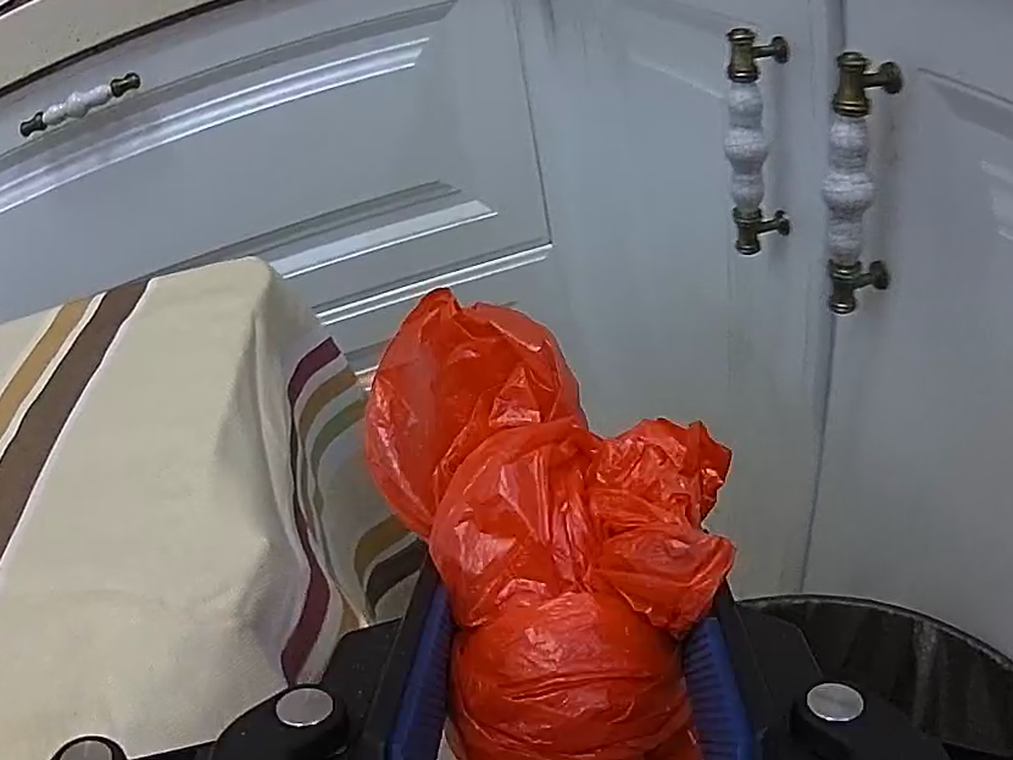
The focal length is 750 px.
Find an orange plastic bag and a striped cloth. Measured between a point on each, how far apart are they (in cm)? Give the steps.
Orange plastic bag: pixel (572, 552), depth ≈ 10.3 cm
Striped cloth: pixel (118, 519), depth ≈ 20.1 cm
Difference across the image ≈ 14.2 cm
Depth difference = 20.1 − 10.3 = 9.8 cm
Straight-line distance = √(difference across the image² + depth difference²) = √(14.2² + 9.8²) = 17.3 cm
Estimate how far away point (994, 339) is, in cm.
26.2
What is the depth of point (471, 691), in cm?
9.6
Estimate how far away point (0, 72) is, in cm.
45.3
